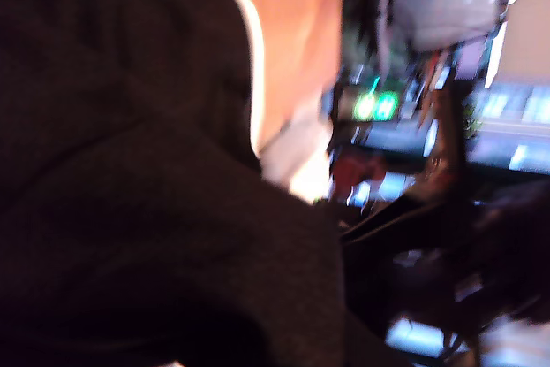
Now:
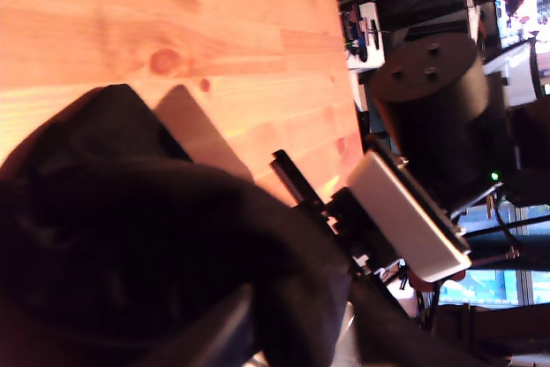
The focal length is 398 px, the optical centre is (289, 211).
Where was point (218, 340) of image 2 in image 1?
on the gripper
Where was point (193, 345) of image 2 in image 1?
on the gripper
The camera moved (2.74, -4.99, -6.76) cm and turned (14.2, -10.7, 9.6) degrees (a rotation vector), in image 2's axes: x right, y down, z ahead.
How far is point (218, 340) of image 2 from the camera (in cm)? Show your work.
Match in image 1: it moves with the camera, so can't triangulate
Depth by eye ≈ 9.4 cm
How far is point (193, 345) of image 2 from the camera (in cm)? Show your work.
Match in image 1: it moves with the camera, so can't triangulate
Depth by eye ≈ 9.1 cm
